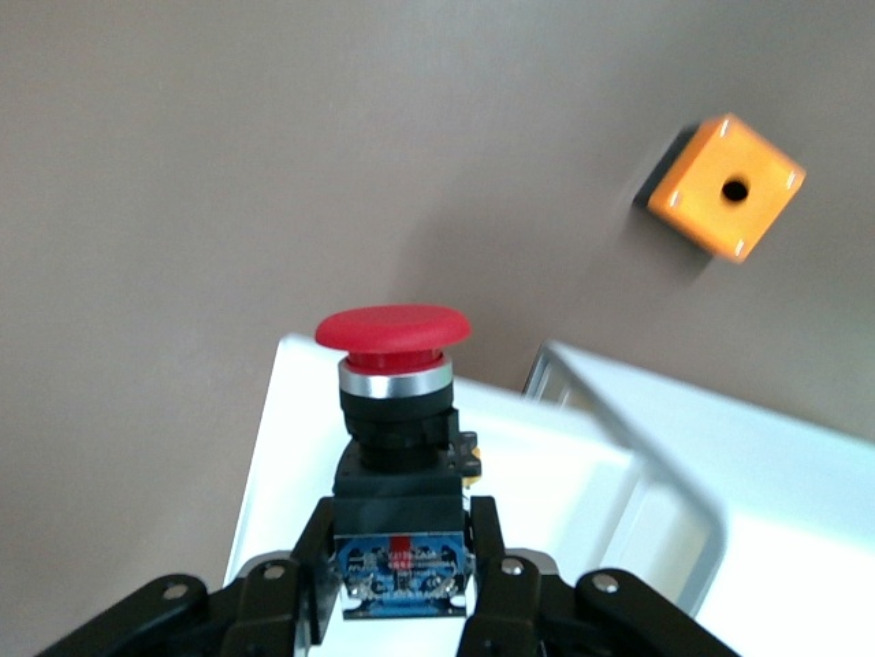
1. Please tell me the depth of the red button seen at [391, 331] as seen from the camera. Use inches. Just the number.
5.1
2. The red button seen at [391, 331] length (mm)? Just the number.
37
